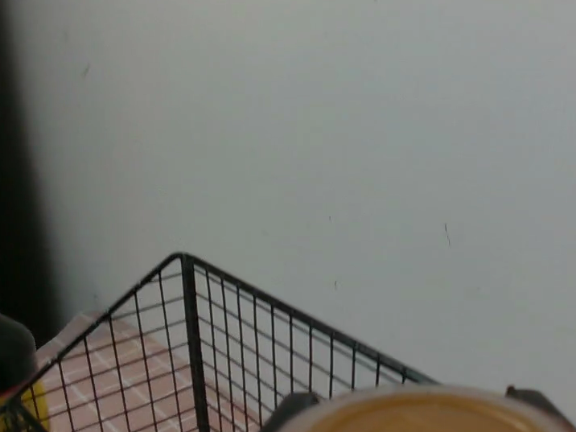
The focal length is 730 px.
### Is the spot at pixel [535, 268] nearer than 0.88 m to the camera or not? Write 1 for yes and 0 for no.
1

### Which would the camera see as farther away: the spot at pixel [536, 282] or the spot at pixel [131, 157]?
the spot at pixel [131, 157]

### The spot at pixel [231, 162] vs the spot at pixel [568, 278]: is the first one nearer the camera? Write 1 for yes and 0 for no.
0

### Of the spot at pixel [51, 37] and the spot at pixel [24, 307], which one is farther from the camera?
the spot at pixel [24, 307]

### Q: distance between the spot at pixel [51, 37] and the spot at pixel [24, 307]?
about 0.421 m

### Please compute the straight-line distance between the spot at pixel [535, 268] and the spot at pixel [536, 282].
about 0.008 m

### Roughly how far is the spot at pixel [131, 157] from the spot at pixel [568, 278] in the actual scene?
about 0.456 m

